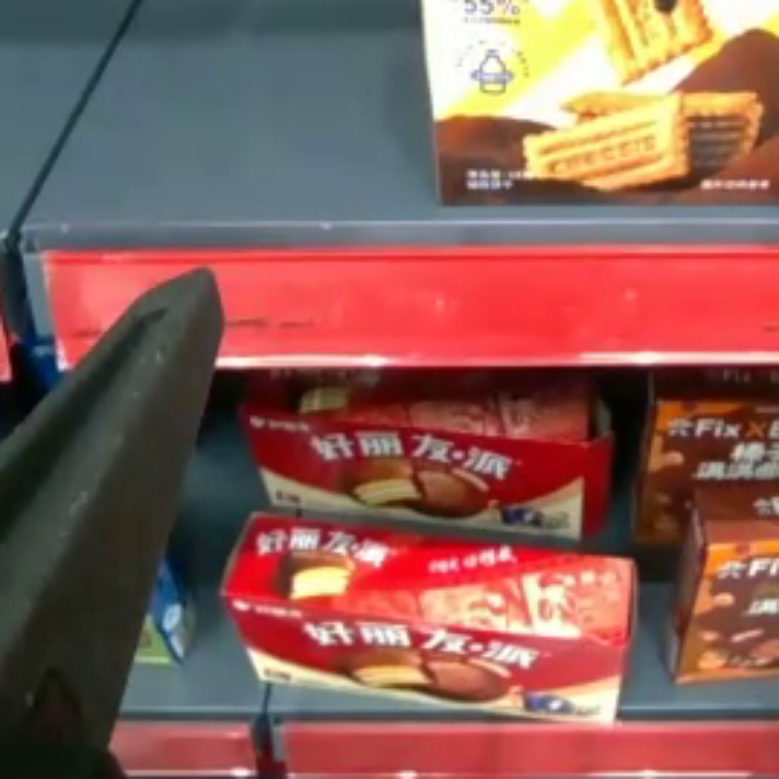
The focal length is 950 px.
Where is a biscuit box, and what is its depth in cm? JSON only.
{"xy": [481, 626], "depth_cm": 50.7}
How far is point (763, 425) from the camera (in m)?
0.54
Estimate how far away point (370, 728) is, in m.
0.57
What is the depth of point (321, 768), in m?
0.59
